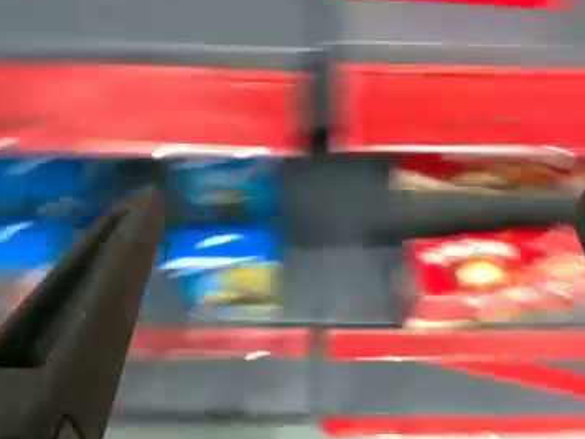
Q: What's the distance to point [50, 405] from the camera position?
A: approximately 7.6 centimeters
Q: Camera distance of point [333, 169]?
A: approximately 68.6 centimeters
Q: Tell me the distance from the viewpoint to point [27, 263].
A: approximately 51.5 centimeters
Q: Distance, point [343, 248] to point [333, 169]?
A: approximately 10.8 centimeters
